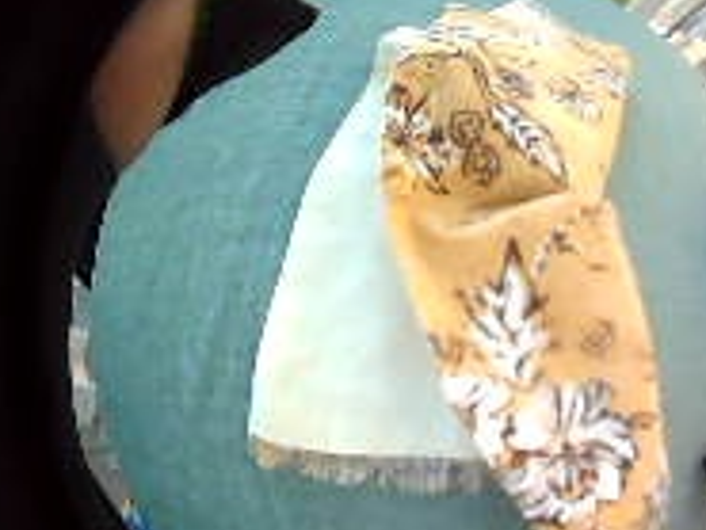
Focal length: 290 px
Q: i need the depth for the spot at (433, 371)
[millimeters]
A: 131 millimeters
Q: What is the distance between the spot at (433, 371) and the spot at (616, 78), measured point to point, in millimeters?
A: 290 millimeters
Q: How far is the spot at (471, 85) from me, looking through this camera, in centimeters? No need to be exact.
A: 13 centimeters
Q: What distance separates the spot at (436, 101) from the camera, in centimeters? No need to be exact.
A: 14 centimeters
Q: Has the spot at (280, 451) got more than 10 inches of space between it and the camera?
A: nope
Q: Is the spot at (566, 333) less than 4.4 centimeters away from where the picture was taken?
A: nope
